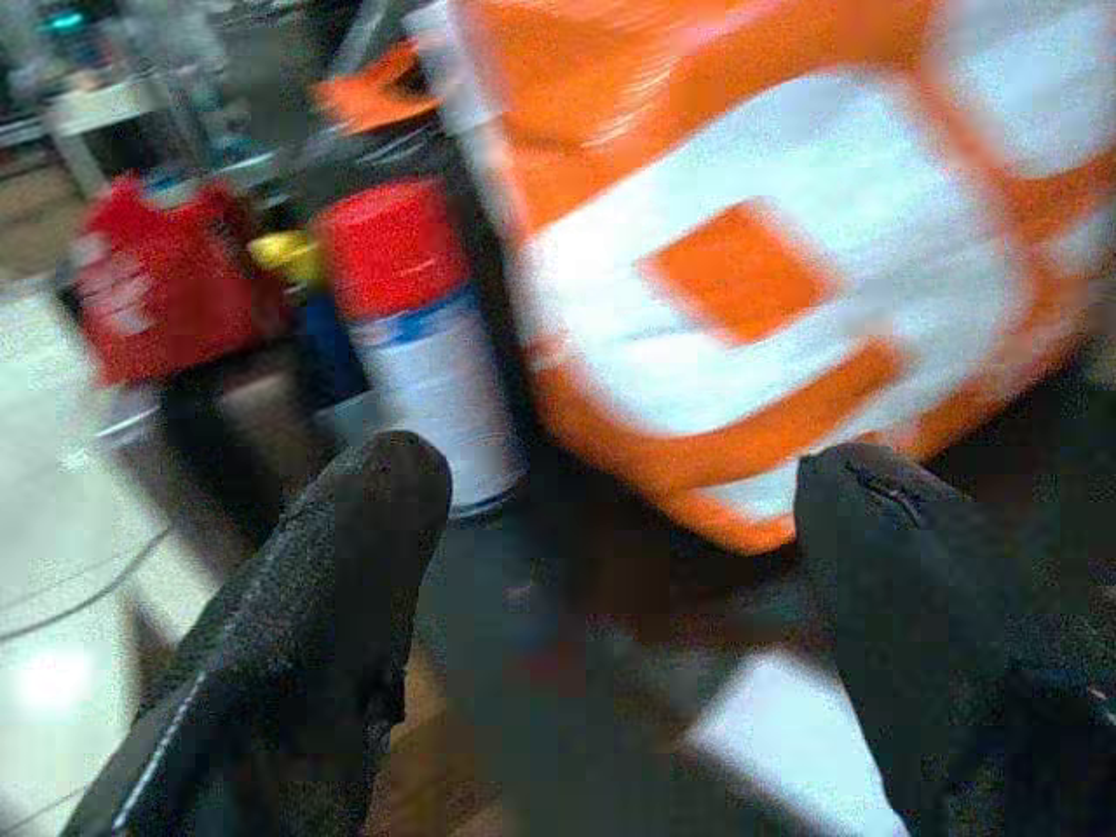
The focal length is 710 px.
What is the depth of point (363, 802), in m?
0.07
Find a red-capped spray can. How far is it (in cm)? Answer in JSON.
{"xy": [396, 257], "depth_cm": 33.7}
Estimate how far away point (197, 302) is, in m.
0.89
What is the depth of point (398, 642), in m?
0.08
